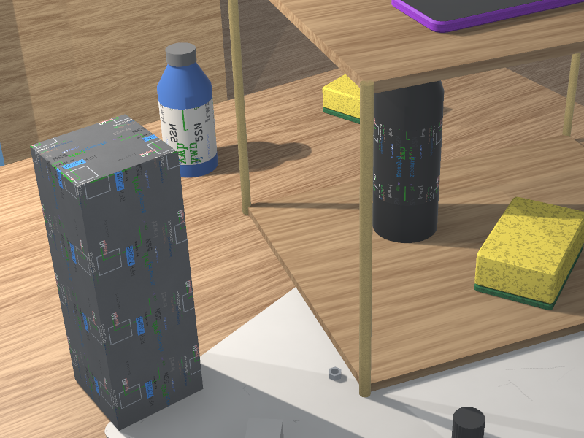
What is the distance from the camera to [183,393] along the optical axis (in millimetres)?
770

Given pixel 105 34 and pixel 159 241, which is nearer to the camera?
pixel 159 241

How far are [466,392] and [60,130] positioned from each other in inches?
64.55

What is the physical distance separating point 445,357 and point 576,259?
17.5 cm

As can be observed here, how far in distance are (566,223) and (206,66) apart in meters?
1.597

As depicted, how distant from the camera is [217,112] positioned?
3.888 ft

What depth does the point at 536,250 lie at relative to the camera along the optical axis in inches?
33.17

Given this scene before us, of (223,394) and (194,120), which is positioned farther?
(194,120)

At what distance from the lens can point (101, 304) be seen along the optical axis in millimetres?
685

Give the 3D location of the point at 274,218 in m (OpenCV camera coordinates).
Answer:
(-0.016, 0.000, 0.969)

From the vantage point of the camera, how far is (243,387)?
782 millimetres

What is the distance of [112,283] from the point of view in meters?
0.684

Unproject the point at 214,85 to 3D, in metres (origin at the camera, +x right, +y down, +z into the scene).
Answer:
(-0.182, -0.314, 2.406)

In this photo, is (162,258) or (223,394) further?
(223,394)

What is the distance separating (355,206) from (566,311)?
0.237 meters

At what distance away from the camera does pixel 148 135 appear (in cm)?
68.9

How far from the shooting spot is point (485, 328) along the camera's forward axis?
81.9 centimetres

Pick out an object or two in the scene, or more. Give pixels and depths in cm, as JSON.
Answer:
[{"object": "sponge", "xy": [531, 252], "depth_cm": 84.0}, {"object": "bottle", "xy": [187, 111], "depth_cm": 101.9}]
